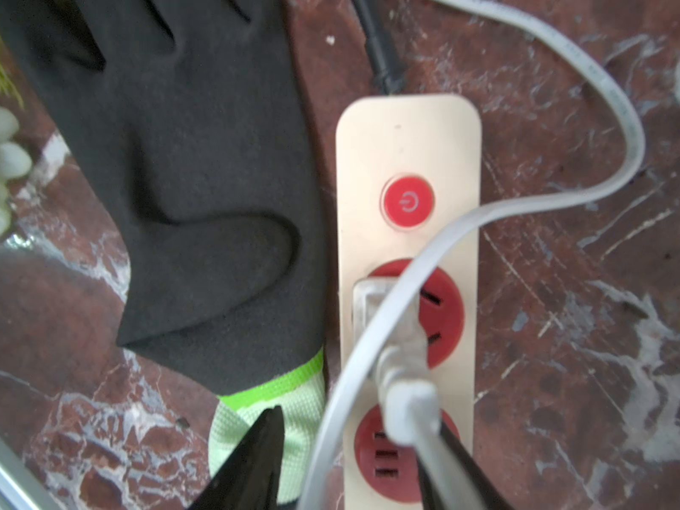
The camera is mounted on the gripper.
The camera is separated from the red button @ (408, 201) by 9 cm.
Between the point at (142, 268) and the point at (96, 457), the one that comes first in depth is the point at (142, 268).
The distance between the lens and the point at (529, 388) is 12 cm.
Depth-wise, of the point at (99, 379) and the point at (594, 222), the nearer is the point at (594, 222).
The picture puts the point at (488, 306) at a depth of 12 cm.
